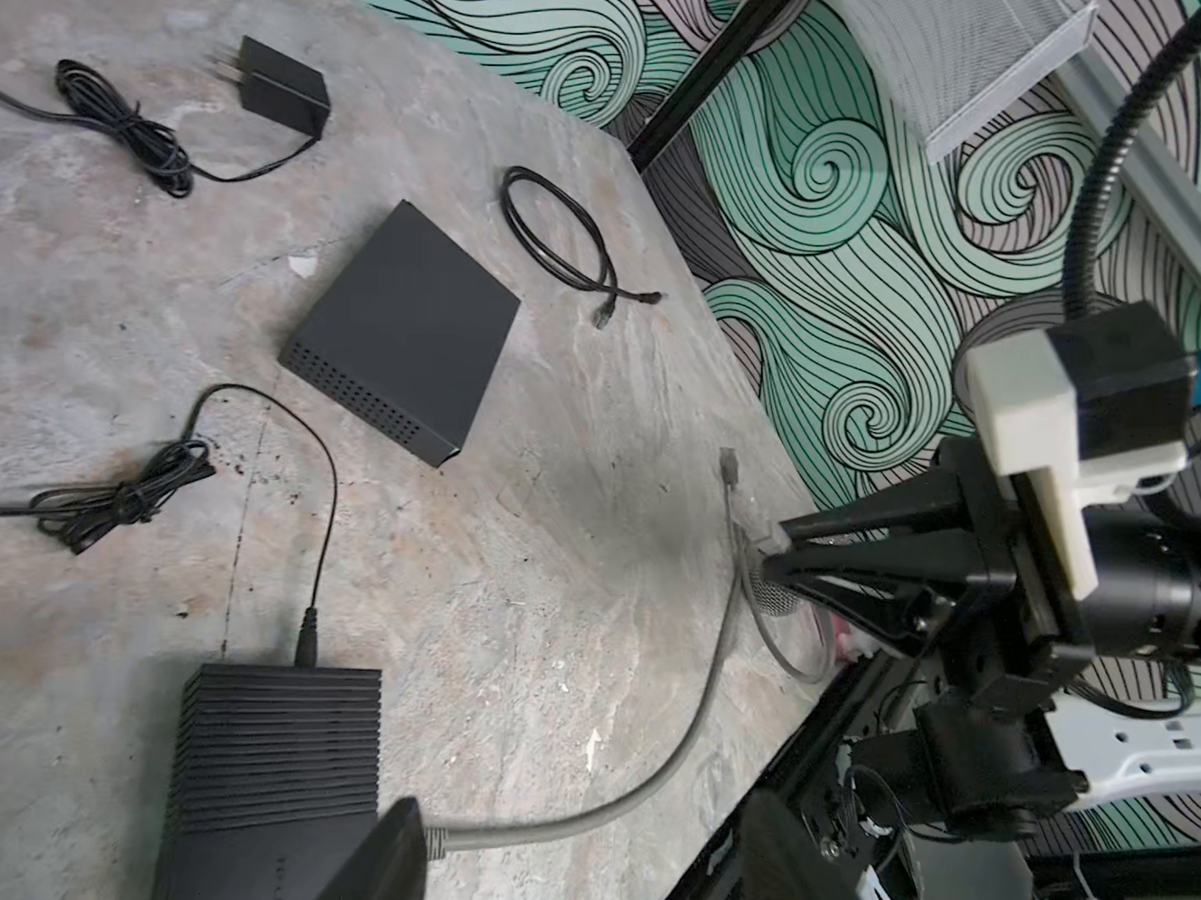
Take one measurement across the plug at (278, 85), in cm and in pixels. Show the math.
Real size ≈ 4.1 cm
Edges: (263, 116), (292, 59)
Apparent size = √((292 − 263)² + (116 − 59)²) = 64 px
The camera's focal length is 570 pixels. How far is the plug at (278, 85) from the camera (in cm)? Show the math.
Distance = focal length × real size / apparent size = 570 × 4.1 / 64 = 36.5 cm
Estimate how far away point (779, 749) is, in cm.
44.5
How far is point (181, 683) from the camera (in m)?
0.218
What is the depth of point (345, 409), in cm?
31.7
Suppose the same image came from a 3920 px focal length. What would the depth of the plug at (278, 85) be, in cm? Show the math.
Distance = focal length × real size / apparent size = 3920 × 4.1 / 64 = 251.1 cm
